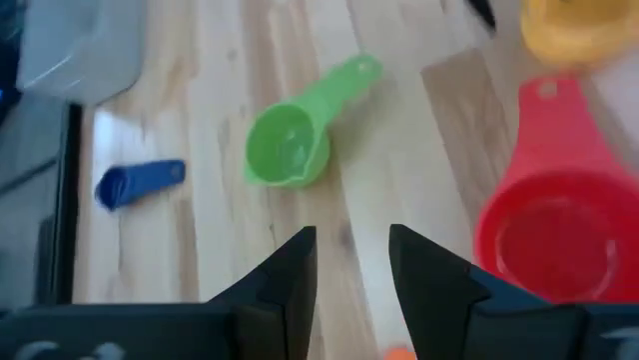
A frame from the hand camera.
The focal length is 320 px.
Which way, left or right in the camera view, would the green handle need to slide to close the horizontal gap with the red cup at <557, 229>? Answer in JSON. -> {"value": "right"}
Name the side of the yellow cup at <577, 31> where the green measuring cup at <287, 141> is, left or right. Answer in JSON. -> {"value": "left"}
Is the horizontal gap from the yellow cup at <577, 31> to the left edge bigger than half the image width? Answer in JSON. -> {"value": "yes"}
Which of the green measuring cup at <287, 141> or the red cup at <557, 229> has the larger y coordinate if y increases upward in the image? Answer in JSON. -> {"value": "the green measuring cup"}
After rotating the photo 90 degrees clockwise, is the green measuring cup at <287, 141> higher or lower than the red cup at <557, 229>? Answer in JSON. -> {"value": "higher"}
